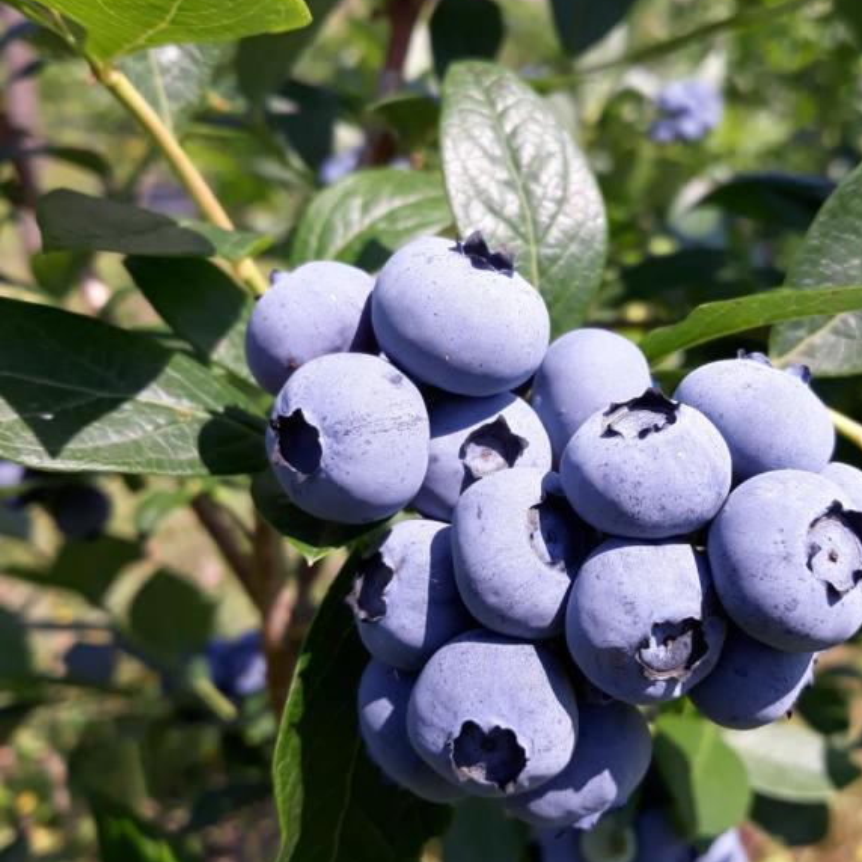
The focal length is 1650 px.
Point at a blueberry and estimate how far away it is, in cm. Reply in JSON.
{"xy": [794, 561], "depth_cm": 14.7}
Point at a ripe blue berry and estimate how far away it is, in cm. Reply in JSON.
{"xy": [348, 439], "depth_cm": 15.2}
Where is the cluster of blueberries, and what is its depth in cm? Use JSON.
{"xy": [555, 525], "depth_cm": 15.5}
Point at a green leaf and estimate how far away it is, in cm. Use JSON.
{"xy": [335, 811], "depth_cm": 17.4}
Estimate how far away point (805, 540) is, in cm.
14.8
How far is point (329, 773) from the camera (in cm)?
17.2
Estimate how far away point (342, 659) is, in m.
0.174
